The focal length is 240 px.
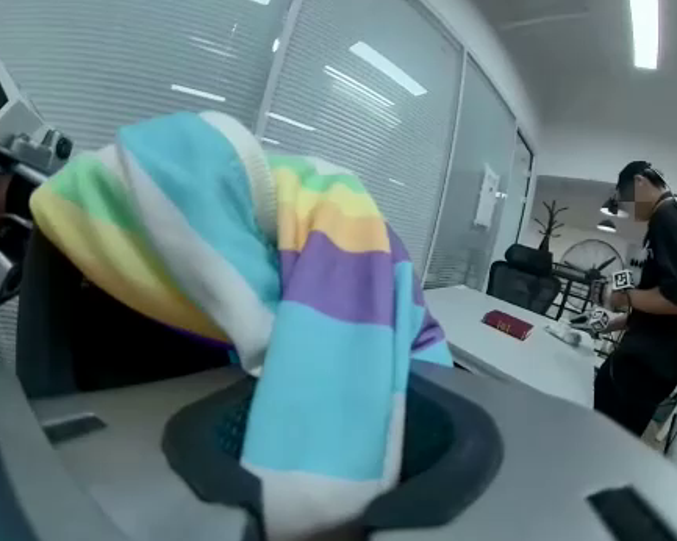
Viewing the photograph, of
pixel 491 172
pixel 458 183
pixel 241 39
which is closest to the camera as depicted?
pixel 241 39

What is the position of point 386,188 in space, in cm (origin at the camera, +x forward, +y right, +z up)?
(102.0, 22.3, 37.1)

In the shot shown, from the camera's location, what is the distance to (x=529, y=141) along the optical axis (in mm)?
1863

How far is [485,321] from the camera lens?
3.415 feet

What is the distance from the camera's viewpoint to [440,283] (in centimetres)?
154.1

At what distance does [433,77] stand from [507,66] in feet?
3.990

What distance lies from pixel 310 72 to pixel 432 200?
0.905 m

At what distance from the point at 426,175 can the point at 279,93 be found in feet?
2.754

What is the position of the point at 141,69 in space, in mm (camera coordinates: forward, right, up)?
(396, -562, 532)

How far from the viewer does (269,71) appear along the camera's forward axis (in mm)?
583

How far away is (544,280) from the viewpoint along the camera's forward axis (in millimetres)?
1271

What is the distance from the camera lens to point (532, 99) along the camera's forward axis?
5.559 feet

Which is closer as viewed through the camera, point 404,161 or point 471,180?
point 404,161

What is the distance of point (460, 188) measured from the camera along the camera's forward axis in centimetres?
134.1

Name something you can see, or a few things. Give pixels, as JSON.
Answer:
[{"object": "standing person", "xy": [655, 286]}]

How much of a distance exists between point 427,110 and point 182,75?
3.601 ft

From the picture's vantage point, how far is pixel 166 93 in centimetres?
46.4

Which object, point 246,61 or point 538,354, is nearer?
point 246,61
